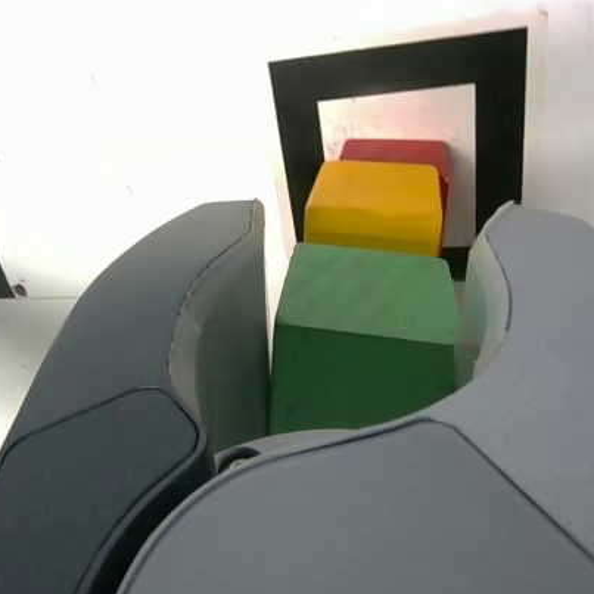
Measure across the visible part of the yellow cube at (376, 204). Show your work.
Physical size ≈ 3.9 cm
Endpoints: (309, 198), (441, 211)
Apparent size = √((441 − 309)² + (211 − 198)²) = 133 px
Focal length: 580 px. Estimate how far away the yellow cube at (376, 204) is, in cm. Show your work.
Depth = focal length × physical size ÷ apparent size = 580 × 3.9 ÷ 133 = 17.0 cm
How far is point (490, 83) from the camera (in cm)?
21.9
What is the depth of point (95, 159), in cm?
27.5
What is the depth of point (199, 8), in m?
0.230
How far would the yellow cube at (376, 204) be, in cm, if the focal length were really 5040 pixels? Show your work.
Depth = focal length × physical size ÷ apparent size = 5040 × 3.9 ÷ 133 = 147.8 cm
